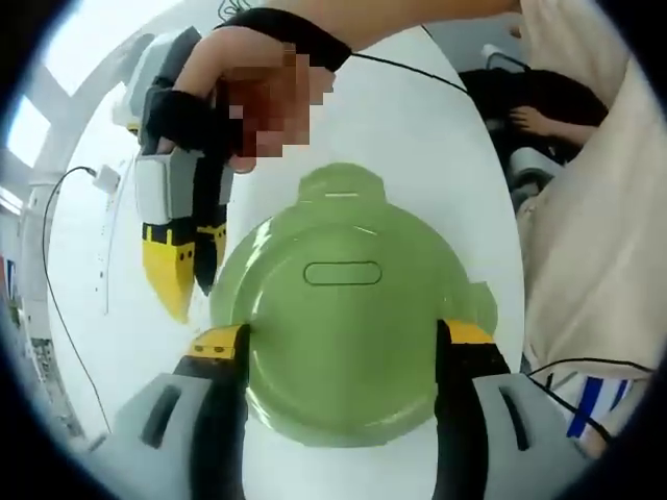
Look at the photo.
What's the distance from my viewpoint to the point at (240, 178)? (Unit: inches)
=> The depth is 8.5in.
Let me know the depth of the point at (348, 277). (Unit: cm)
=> Depth: 11.6cm.
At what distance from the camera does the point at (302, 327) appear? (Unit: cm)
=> 11.2cm.
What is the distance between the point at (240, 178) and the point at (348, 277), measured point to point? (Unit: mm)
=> Close to 174mm.
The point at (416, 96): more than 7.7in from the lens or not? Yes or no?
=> yes
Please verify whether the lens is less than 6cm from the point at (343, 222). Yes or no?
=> no
